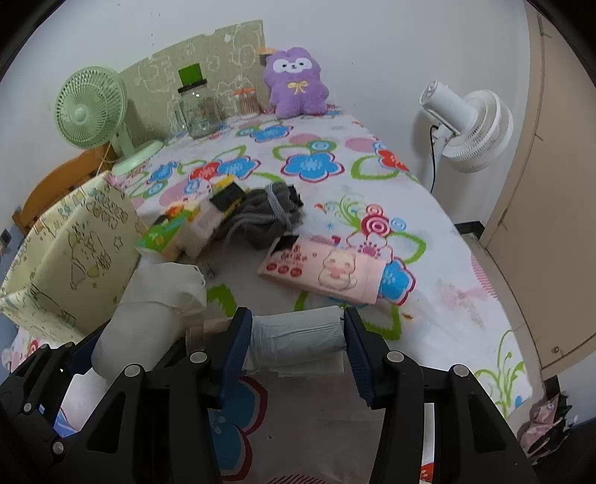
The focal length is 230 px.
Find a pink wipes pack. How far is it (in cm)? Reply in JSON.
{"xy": [324, 267], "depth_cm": 16.5}
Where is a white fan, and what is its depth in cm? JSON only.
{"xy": [466, 130], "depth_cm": 42.3}
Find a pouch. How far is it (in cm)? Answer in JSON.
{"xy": [157, 305], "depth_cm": 11.3}
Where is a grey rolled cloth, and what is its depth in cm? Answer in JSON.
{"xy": [298, 324], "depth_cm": 10.8}
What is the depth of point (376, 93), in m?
0.528
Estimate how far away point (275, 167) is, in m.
0.292
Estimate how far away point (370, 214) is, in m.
0.209
